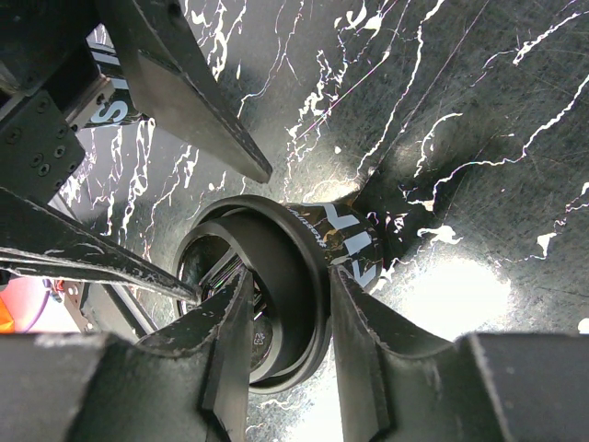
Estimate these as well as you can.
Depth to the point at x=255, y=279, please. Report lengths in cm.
approx. 13.5 cm
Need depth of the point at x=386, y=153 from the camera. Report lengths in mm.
approx. 212 mm
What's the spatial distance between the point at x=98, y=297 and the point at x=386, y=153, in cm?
approx. 43.6 cm
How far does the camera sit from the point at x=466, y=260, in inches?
approx. 7.7 in
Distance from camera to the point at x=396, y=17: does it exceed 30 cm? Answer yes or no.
no
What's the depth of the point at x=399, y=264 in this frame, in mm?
approx. 220 mm
